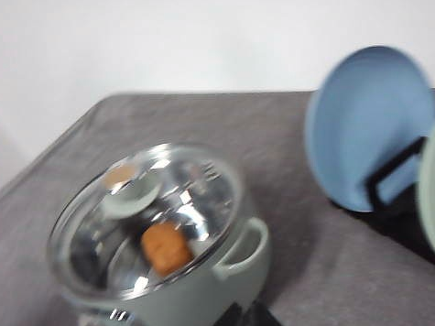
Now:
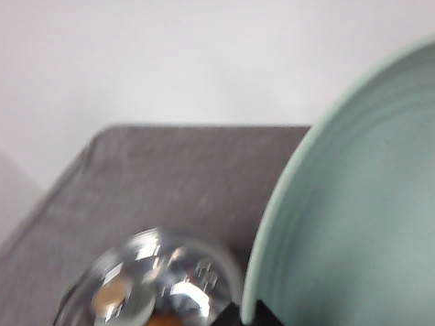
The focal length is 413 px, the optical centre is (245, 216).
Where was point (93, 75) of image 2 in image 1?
[103, 39]
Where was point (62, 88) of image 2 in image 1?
[70, 54]
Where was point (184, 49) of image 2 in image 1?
[193, 12]
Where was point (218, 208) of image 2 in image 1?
hidden
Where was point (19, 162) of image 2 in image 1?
[15, 137]
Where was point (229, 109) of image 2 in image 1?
[230, 75]
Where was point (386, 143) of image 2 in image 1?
out of view
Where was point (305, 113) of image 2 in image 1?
[302, 78]
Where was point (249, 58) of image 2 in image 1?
[254, 20]
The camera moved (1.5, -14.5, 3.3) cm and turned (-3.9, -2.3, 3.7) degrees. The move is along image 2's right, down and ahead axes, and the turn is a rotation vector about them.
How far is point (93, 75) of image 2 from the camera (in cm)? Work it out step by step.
In image 1: (103, 39)
Lens distortion: small
Corrected for the turn = (103, 39) rotated by (3.9, 2.3, -3.7) degrees = (105, 17)
Shift in y = 17 - 75 = -58 px
Pixels from centre = 17 - 216 = -199 px
Depth = (focal length * move down - pixels from centre * move ahead) / shift = (413 * (-14.5) - (-199) * 3.3) / (-58) = (-5988.5 - (-656.7)) / (-58) = -5331.8 / (-58) = 91.9 cm
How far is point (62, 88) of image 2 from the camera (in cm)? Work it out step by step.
In image 1: (70, 54)
Lens distortion: small
Corrected for the turn = (70, 54) rotated by (3.9, 2.3, -3.7) degrees = (74, 35)
Shift in y = 35 - 88 = -53 px
Pixels from centre = 35 - 216 = -181 px
Depth = (focal length * move down - pixels from centre * move ahead) / shift = (413 * (-14.5) - (-181) * 3.3) / (-53) = (-5988.5 - (-597.3)) / (-53) = -5391.2 / (-53) = 101.7 cm
